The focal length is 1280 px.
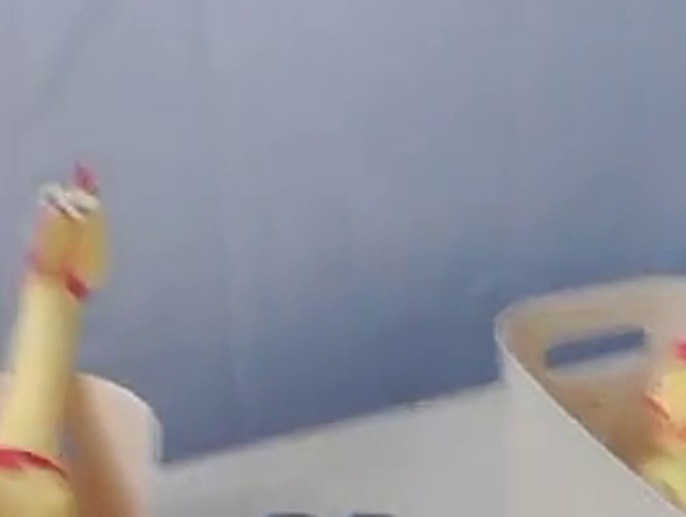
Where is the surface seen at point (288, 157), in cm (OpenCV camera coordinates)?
(-4.0, -7.3, 93.0)

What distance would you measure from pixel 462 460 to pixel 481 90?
0.925ft

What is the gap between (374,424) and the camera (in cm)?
91.1

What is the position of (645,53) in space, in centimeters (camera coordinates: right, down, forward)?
(23.7, -16.1, 101.6)

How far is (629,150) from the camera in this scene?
104.3 cm

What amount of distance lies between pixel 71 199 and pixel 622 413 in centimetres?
35.4

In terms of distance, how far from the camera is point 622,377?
77.6cm

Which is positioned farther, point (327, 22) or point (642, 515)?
point (327, 22)

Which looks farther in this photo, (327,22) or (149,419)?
(327,22)

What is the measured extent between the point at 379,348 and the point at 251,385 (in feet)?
0.352

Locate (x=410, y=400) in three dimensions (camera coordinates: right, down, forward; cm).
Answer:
(5.6, 11.7, 105.5)

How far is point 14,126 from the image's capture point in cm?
84.6

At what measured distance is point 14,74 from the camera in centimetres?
83.2

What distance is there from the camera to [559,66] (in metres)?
0.989

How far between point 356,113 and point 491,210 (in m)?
0.149

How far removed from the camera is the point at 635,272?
1.095 metres

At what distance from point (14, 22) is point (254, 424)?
36.6 cm

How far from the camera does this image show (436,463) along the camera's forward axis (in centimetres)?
86.9

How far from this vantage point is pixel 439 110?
3.156 ft

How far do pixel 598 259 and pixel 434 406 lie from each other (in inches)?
8.94
